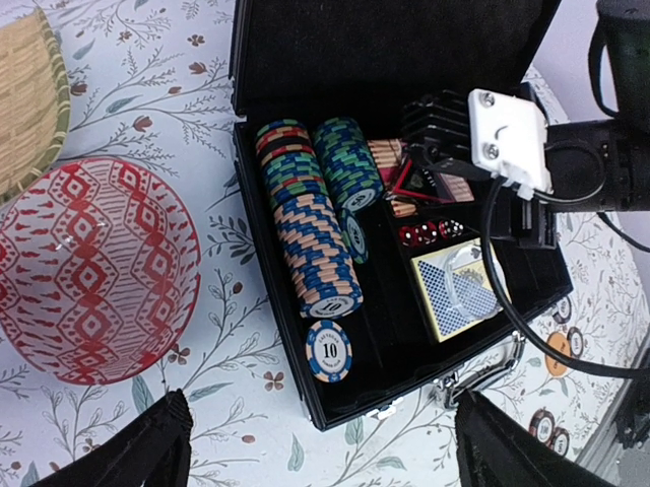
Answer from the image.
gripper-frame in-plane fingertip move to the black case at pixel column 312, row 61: 0.8cm left and 10.4cm up
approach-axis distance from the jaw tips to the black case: 18.4cm
